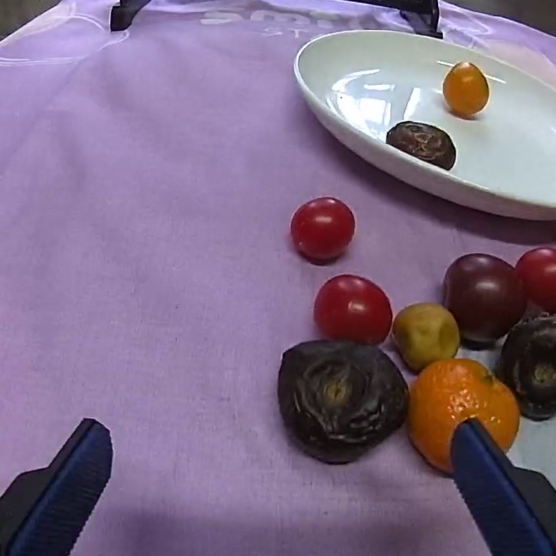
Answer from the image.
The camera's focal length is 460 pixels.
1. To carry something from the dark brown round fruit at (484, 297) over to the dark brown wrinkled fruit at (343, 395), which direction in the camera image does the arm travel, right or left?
Left.
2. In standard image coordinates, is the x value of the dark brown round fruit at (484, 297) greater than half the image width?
Yes.
